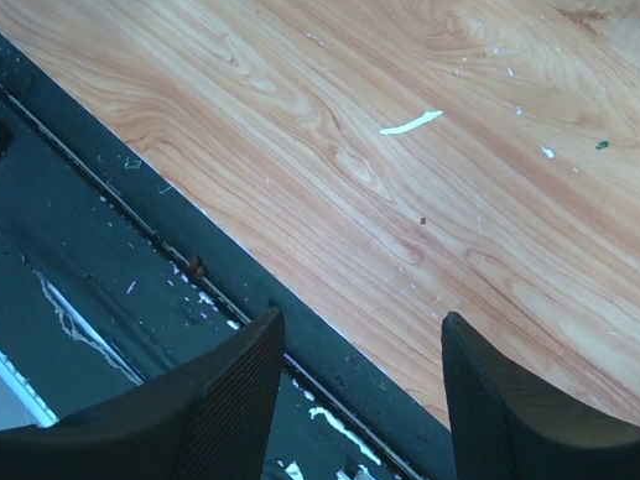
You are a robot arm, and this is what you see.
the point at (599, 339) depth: 23.1 cm.
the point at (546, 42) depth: 25.7 cm.
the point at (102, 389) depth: 32.2 cm.
